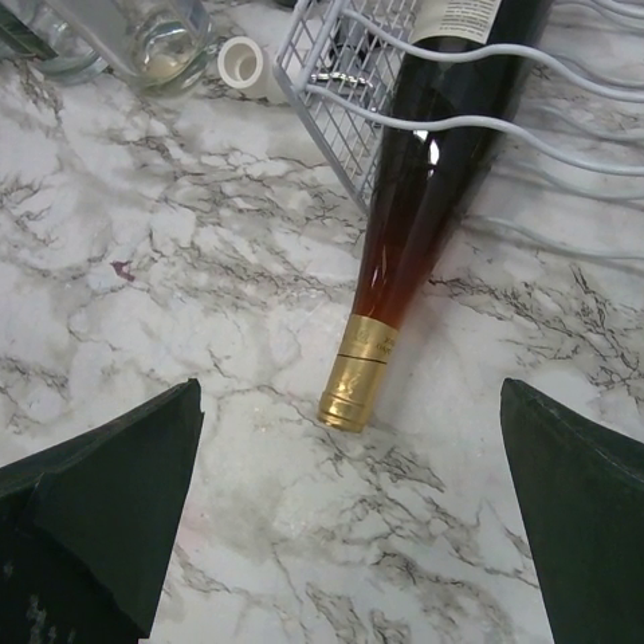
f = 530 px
Operator: To push the wine bottle seen at (x=428, y=171) off the farther of the photo's left and right edges, which side of it do I poke, right or left?
Robot: right
Operator: If the wine bottle seen at (x=428, y=171) were shoved to the left across the picture, would it head toward the middle or the edge?
Robot: the middle
